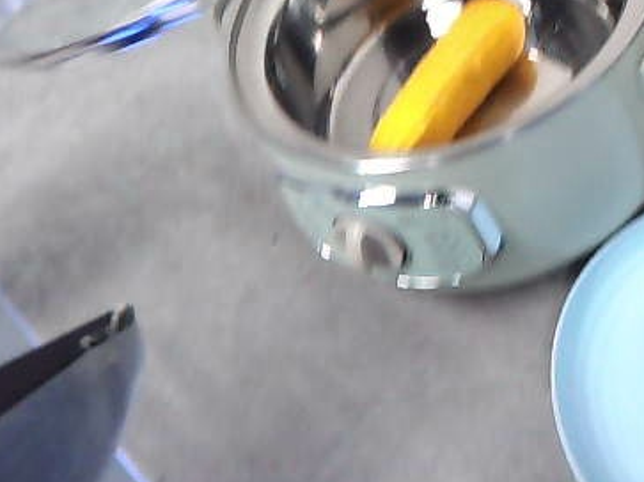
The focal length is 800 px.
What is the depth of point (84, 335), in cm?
11.3
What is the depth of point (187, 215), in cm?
57.9
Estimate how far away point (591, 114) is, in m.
0.366
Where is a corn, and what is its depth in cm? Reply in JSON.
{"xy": [449, 75], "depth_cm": 44.3}
